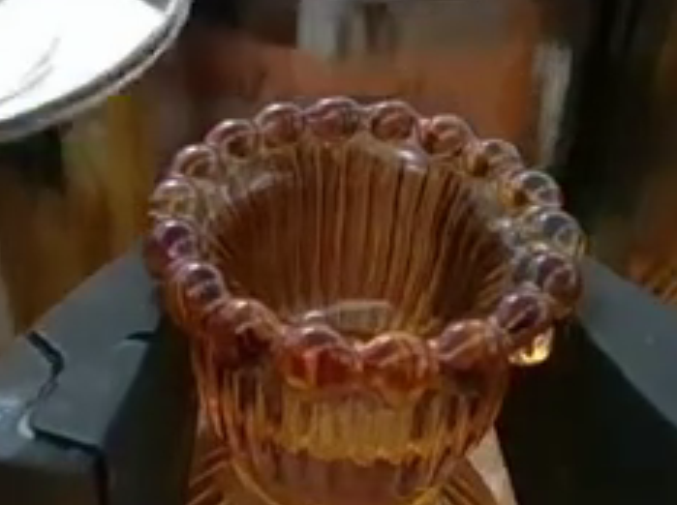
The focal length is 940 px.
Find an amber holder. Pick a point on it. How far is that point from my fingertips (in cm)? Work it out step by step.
Where the fingertips would meet: at (340, 278), depth ≈ 11.0 cm
Amber holder: at (361, 343), depth ≈ 7.6 cm
Forward = object depth - fingertip depth = 7.6 - 11.0 = -3.4 cm
Right of the fingertips ≈ -0.1 cm
Down from the fingertips ≈ -0.1 cm
Straight-line distance = √(forward² + right² + down²) = √((-3.4)² + (-0.1)² + (-0.1)²) = 3.4 cm
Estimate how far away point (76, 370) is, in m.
0.070
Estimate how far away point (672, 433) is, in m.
0.061
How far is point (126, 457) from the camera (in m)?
0.066
